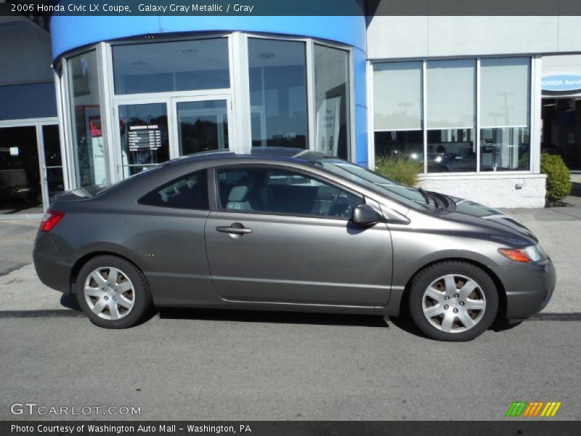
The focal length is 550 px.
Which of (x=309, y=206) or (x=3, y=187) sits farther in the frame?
(x=3, y=187)

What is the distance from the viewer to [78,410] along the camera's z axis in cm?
352

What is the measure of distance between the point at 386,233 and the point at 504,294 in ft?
3.49

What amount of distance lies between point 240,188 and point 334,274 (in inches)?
44.0

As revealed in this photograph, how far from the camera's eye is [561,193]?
1214 centimetres

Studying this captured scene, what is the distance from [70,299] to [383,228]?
357 cm

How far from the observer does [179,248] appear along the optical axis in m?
4.71

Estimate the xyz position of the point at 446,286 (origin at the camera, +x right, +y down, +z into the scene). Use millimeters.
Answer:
(1249, 550, 4422)

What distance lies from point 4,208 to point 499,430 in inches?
501

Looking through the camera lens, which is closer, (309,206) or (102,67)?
(309,206)

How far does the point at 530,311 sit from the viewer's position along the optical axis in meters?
4.43

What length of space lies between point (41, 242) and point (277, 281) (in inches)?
87.8

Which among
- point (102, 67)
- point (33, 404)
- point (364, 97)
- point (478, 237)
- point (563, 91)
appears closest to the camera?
point (33, 404)

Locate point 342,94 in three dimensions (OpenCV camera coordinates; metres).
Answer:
(1.03, -2.46, 10.95)

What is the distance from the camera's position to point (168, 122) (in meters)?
9.64

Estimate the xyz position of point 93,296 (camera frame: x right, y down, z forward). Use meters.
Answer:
(-1.76, 0.70, 4.92)

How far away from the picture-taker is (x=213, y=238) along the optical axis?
4648 mm

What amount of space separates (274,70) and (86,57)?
3421 millimetres

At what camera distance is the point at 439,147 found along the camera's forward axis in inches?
487

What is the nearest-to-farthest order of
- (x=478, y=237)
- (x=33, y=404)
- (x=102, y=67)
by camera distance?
1. (x=33, y=404)
2. (x=478, y=237)
3. (x=102, y=67)

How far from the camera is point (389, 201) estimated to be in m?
4.57

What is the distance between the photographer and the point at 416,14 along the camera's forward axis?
11781mm

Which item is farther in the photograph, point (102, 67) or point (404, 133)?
point (404, 133)
